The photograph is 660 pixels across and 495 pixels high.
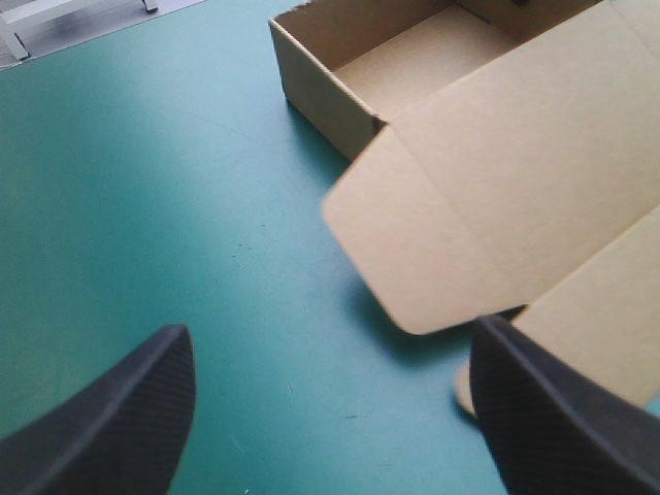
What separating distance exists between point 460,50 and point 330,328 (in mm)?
372

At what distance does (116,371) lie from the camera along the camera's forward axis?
94 millimetres

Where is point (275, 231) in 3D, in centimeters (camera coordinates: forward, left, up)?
(47.7, 4.7, -0.9)

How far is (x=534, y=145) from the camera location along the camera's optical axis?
1.290 ft

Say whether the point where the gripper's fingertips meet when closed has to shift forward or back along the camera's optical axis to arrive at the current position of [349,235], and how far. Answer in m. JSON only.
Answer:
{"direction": "forward", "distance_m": 0.260}

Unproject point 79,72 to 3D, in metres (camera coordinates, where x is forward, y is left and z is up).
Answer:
(0.655, 0.312, 0.190)

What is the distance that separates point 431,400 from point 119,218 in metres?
0.34

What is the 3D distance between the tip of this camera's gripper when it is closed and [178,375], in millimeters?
35

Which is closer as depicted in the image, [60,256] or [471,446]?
[471,446]

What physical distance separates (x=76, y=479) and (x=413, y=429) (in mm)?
330

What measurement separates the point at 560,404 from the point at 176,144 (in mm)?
531

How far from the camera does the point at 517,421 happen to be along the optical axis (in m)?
0.09

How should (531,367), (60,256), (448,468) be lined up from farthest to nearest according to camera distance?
(60,256)
(448,468)
(531,367)

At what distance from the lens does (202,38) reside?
66.9 centimetres

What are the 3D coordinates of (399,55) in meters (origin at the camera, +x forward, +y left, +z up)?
(0.604, -0.087, 0.197)

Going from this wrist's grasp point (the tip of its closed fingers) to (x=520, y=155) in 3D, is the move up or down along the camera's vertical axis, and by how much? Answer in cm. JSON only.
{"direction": "up", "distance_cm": 8.3}

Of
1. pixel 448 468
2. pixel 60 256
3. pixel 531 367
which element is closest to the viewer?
pixel 531 367

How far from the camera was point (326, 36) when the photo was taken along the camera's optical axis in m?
0.56

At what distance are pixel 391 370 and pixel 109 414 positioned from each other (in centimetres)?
33.0

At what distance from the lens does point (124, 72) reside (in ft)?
2.12

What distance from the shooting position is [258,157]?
53.5cm

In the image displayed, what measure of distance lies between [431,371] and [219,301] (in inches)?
7.31

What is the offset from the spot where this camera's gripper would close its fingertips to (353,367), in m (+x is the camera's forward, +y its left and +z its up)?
(0.274, -0.020, -0.081)

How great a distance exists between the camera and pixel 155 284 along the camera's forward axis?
1.503 feet

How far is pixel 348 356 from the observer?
1.312 ft

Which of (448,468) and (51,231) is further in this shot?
(51,231)
